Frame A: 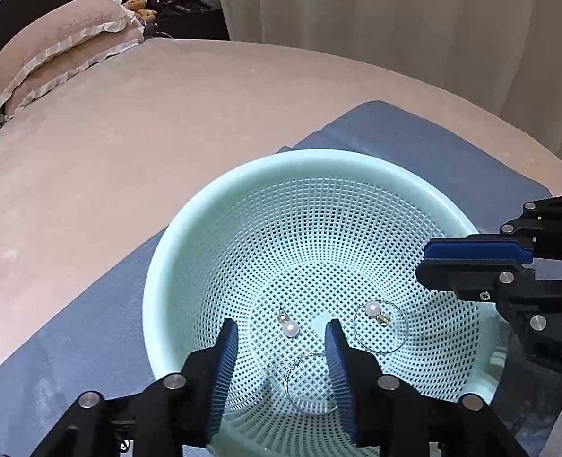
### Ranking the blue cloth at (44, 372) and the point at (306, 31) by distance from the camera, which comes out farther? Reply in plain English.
The point at (306, 31), it's more distant.

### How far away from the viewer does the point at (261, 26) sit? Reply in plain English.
Roughly 1180 mm from the viewpoint.

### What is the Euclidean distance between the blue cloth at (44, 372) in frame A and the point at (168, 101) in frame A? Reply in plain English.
~452 mm

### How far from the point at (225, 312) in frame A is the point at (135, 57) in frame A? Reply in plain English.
Roughly 953 mm in a straight line.

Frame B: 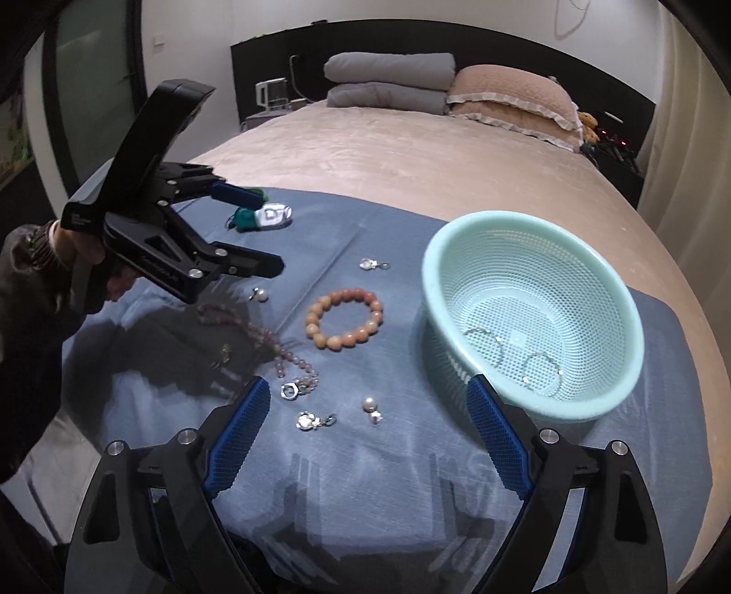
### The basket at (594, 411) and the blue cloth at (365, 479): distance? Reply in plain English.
About 152 mm, straight-line.

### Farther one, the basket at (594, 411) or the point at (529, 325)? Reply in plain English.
The point at (529, 325) is deeper.

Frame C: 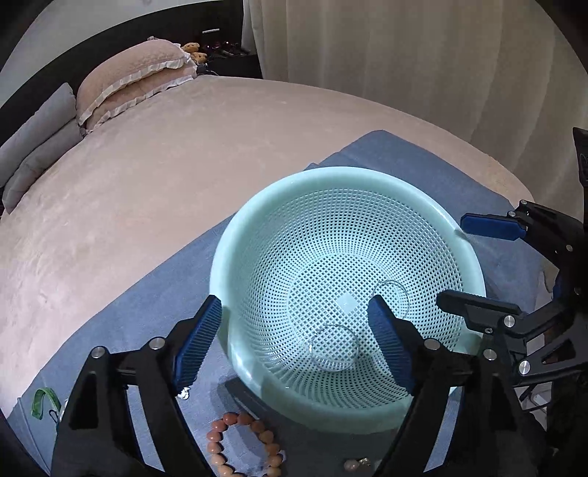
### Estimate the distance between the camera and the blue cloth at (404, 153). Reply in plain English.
Around 346 mm.

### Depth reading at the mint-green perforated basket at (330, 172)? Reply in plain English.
192 mm or so.

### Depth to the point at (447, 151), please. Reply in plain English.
Its depth is about 384 mm.

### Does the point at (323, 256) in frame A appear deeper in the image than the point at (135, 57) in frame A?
no

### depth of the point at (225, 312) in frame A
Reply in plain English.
Depth: 191 mm.

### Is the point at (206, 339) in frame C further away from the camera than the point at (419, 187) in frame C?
no

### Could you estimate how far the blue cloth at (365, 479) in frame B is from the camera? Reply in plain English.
I'd say 160 mm.

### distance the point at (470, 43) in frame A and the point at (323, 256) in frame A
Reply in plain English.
Straight line: 948 mm.

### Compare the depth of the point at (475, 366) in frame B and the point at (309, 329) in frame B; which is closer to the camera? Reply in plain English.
The point at (475, 366) in frame B is closest.

